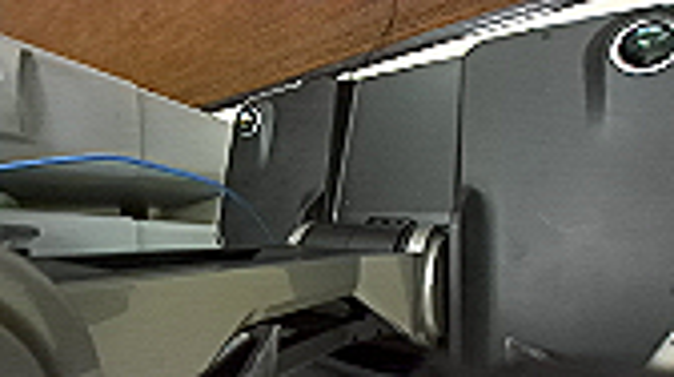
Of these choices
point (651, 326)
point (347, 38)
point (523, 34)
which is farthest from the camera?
point (347, 38)

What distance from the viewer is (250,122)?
0.623m

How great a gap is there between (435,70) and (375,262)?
13.41 inches

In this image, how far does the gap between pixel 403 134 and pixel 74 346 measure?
1.489ft

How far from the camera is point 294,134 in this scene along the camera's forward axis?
1.897 ft

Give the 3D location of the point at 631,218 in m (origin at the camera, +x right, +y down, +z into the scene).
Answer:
(0.284, 0.029, 0.346)

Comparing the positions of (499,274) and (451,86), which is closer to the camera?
(499,274)

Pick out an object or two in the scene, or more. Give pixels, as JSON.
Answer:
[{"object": "blue cable", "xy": [122, 162]}]

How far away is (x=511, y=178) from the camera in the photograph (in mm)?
395

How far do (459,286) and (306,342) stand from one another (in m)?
0.183

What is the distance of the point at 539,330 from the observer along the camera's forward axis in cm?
35.6

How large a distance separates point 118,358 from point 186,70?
1216 millimetres

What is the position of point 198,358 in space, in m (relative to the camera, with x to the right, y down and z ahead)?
(-0.064, 0.080, 0.169)

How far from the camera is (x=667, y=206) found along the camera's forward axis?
1.096 feet

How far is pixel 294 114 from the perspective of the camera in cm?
58.8

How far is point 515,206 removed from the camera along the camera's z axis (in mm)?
388

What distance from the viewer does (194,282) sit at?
6.66 inches

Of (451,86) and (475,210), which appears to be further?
(451,86)
